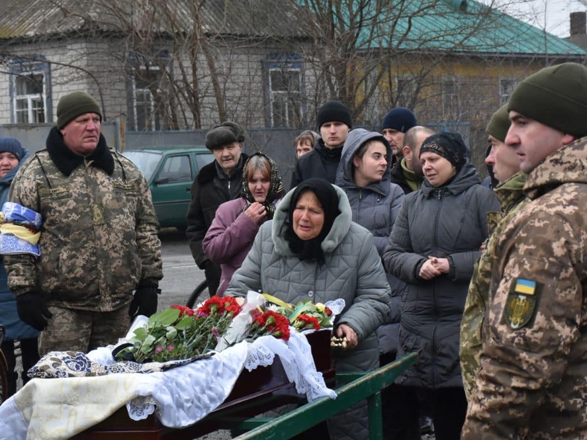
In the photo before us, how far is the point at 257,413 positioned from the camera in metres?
4.01

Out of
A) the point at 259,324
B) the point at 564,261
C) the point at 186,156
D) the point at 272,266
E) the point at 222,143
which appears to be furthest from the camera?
the point at 186,156

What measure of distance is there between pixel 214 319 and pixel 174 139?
16729 millimetres

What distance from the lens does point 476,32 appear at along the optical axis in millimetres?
18432

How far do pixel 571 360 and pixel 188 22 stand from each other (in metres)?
18.7

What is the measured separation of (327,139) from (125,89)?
59.1 ft

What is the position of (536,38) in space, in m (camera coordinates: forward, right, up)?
(24.31, 5.86, 4.38)

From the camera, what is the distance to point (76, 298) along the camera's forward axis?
18.2 ft

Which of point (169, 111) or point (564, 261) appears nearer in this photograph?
point (564, 261)

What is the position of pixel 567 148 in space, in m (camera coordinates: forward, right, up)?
(2.81, 0.76, 0.20)

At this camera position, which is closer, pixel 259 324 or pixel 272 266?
pixel 259 324

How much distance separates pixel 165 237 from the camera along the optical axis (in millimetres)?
18530

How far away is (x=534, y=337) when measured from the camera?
106 inches

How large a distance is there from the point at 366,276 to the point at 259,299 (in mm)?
712

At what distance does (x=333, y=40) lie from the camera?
1849cm

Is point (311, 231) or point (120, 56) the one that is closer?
point (311, 231)

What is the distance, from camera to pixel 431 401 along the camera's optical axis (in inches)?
208

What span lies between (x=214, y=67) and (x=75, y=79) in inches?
194

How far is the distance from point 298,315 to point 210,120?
17688 millimetres

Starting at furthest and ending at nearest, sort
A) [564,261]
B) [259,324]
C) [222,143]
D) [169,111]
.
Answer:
[169,111], [222,143], [259,324], [564,261]

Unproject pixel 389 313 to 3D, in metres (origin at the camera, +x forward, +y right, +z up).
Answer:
(5.03, 0.48, -0.47)

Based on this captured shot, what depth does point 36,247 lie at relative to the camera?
5501 mm

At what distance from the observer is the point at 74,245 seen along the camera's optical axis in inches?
217
